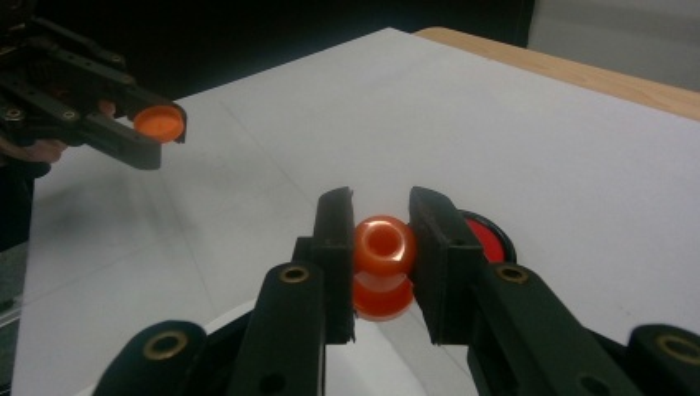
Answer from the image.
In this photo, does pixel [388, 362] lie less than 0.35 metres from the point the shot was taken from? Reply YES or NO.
YES.
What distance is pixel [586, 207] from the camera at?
24.0 centimetres.
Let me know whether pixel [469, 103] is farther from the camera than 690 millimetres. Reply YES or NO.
NO.
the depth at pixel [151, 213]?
29.1 centimetres.
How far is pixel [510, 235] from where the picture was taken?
23.0 centimetres.
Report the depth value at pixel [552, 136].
30.4 centimetres.
